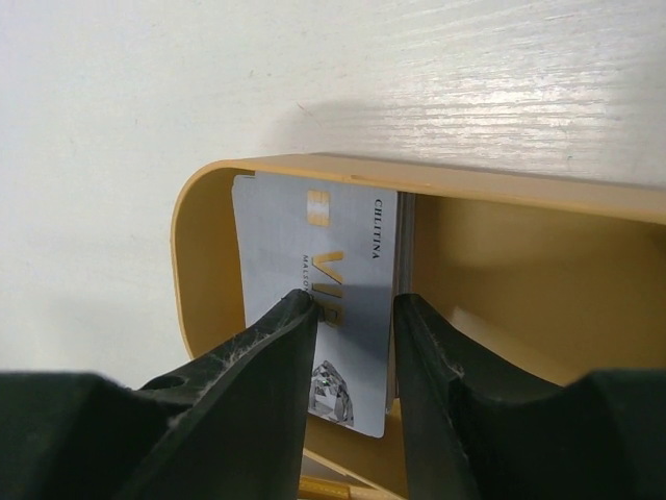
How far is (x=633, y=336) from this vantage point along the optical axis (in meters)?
0.127

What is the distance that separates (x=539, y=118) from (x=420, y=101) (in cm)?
3.9

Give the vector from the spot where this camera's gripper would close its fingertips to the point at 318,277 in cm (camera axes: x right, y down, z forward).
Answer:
(-1.2, -0.9, -0.2)

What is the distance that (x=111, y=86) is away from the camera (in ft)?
0.806

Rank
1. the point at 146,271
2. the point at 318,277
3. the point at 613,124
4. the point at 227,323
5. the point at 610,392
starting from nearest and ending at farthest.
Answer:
the point at 610,392, the point at 613,124, the point at 318,277, the point at 227,323, the point at 146,271

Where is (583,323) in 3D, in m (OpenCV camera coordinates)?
(0.078, 0.023, 0.135)

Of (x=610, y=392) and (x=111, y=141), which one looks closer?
(x=610, y=392)

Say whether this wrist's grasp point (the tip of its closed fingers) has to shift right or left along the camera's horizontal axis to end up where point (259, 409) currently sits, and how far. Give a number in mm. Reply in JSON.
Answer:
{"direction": "left", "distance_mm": 19}

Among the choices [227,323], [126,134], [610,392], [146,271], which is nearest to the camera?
[610,392]

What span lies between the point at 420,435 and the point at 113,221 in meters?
0.244

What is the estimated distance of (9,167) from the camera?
1.113 ft

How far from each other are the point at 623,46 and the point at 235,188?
4.93 inches

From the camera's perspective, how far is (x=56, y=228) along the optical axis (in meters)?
0.321

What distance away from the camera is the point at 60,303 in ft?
1.138

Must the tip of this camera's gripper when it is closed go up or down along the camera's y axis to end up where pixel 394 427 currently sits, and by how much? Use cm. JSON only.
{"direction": "down", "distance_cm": 5.0}

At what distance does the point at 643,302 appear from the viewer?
4.85 inches

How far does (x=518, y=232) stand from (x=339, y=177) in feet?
0.197

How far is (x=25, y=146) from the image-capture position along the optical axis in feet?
1.043

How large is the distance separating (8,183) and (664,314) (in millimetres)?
411

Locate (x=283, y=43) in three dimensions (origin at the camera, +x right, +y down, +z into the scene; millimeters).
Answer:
(-19, -80, 175)

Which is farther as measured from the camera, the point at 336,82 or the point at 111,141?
the point at 111,141

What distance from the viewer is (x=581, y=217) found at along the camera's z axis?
12.8cm

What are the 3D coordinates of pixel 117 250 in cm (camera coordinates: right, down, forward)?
(-13.2, 0.0, 28.3)

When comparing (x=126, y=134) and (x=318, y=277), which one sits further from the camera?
(x=126, y=134)

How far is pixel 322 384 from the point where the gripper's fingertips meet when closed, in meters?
0.033

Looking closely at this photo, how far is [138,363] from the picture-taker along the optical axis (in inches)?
11.83

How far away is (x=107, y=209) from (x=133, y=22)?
11.0 centimetres
